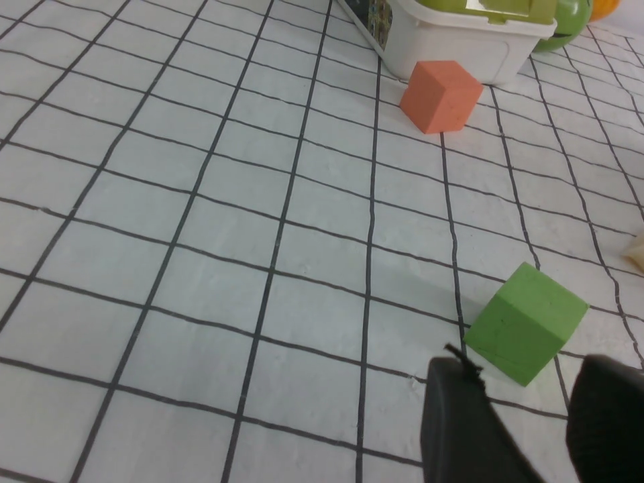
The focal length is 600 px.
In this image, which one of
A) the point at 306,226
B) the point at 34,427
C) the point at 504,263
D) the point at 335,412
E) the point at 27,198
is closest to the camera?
the point at 34,427

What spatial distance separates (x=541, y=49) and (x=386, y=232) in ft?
1.147

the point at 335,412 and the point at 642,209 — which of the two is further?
the point at 642,209

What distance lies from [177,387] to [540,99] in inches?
16.20

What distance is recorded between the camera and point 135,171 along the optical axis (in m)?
0.307

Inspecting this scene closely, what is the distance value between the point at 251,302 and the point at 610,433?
180 mm

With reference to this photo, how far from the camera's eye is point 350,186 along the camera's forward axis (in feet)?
1.158

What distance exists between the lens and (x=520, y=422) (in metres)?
0.264

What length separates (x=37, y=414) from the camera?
0.203m

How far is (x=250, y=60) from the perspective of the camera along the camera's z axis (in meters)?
0.426

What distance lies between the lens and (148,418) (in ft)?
0.704

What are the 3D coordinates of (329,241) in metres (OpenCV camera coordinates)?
(0.004, 0.000, 0.312)

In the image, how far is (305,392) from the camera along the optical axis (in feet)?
0.796

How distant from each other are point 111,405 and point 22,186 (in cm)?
12.4

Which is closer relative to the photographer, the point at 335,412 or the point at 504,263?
the point at 335,412

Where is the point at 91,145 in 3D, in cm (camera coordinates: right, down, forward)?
(-12.0, -5.0, 31.2)

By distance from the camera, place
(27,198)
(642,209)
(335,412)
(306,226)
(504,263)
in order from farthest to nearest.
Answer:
(642,209) > (504,263) > (306,226) > (27,198) > (335,412)

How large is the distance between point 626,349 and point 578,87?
31.9 cm

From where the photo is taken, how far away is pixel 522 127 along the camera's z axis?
47.2 cm

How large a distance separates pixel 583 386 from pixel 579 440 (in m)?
0.011

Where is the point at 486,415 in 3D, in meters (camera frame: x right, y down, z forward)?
(0.024, 0.026, 0.092)

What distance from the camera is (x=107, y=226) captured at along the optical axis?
0.901 ft

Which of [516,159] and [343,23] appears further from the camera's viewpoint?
[343,23]
